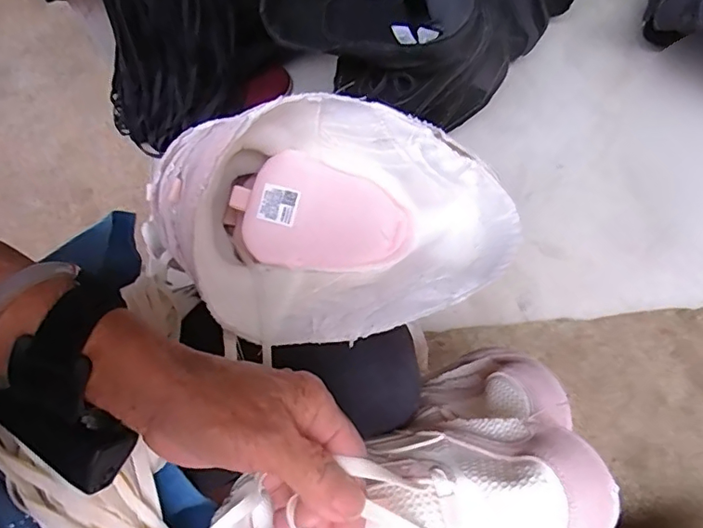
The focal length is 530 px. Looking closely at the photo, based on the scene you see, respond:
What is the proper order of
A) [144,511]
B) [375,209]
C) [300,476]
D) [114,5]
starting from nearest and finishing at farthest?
1. [300,476]
2. [144,511]
3. [375,209]
4. [114,5]

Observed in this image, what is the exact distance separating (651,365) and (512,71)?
1.533 feet

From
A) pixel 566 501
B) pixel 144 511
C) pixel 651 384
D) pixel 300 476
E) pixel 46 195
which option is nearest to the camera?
pixel 300 476

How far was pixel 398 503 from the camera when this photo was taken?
11.22 inches

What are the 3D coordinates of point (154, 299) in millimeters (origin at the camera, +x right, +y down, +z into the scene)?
(-135, 24, 355)

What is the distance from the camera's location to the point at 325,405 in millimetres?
251

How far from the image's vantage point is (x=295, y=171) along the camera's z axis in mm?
361

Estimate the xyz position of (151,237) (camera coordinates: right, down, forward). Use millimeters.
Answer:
(-200, -26, 521)

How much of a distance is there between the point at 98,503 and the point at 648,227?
0.743 metres

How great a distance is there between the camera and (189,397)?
0.712ft

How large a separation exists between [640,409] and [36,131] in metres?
0.977

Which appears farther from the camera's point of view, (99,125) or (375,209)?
(99,125)

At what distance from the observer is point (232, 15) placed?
578mm

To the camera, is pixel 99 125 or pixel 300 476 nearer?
pixel 300 476

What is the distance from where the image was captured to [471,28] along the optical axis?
56.8cm

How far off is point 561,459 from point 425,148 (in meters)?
0.193

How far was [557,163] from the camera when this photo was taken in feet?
2.561

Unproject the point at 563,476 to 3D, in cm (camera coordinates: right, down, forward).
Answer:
(11.0, 11.0, 27.7)

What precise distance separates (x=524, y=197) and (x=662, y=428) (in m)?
0.352

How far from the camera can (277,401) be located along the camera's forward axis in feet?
0.754

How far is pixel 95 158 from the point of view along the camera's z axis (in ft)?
2.693

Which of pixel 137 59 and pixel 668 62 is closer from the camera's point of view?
pixel 137 59

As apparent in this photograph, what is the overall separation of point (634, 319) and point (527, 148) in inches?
11.09
